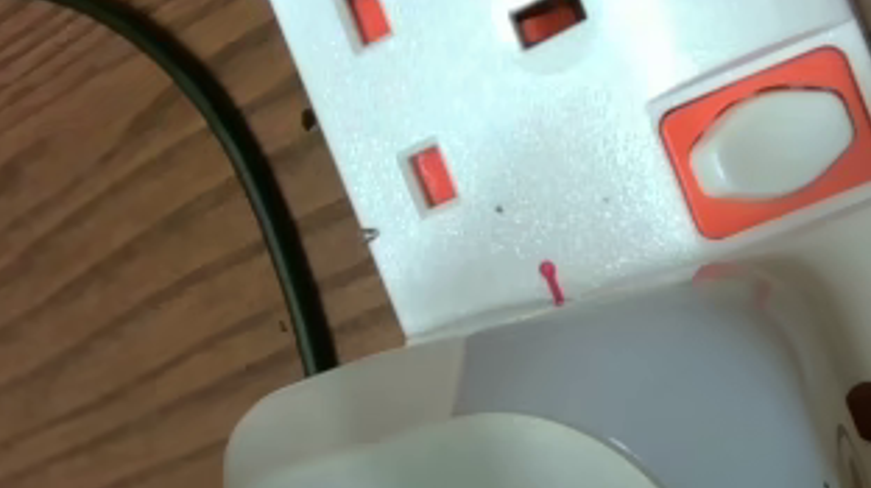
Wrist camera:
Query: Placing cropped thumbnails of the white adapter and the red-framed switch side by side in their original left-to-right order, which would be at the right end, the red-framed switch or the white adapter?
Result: the red-framed switch
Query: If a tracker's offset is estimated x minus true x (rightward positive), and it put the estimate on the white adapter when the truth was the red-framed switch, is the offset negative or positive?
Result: negative
